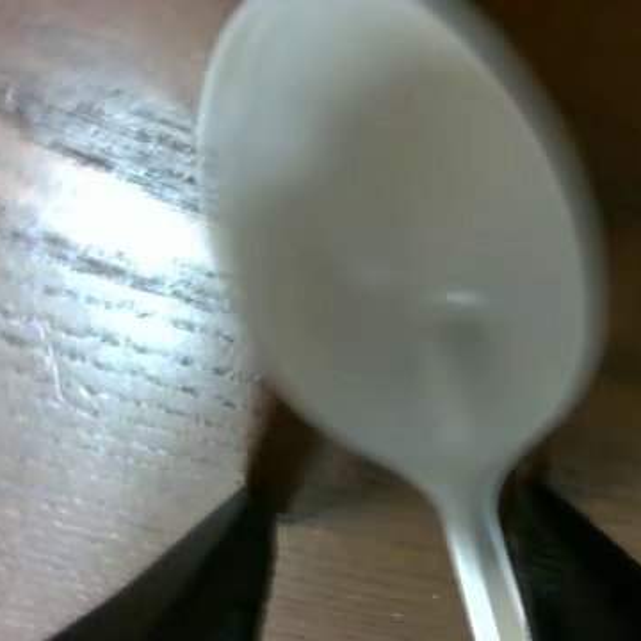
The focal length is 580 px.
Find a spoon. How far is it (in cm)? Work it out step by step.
Pixel: (412, 250)
Edges: (255, 344), (600, 279)
Size in the image = √((600 − 255)² + (344 − 279)²) = 351 px
Real size ≈ 4.4 cm
Depth = focal length × real size / size in the image = 580 × 4.4 / 351 = 7.3 cm
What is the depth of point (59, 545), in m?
0.10
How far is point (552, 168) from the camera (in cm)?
6.2
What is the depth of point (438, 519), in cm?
9.7
